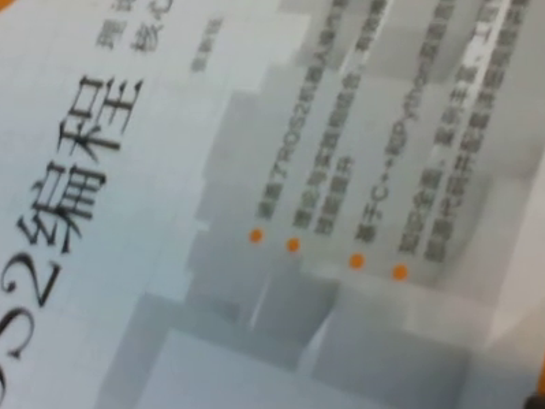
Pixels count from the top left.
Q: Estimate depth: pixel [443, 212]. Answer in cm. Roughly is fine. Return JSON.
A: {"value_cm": 15}
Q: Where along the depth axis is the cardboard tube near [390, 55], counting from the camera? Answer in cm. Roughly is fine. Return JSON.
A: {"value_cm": null}
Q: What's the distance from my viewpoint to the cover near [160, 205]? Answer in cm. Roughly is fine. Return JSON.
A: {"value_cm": 17}
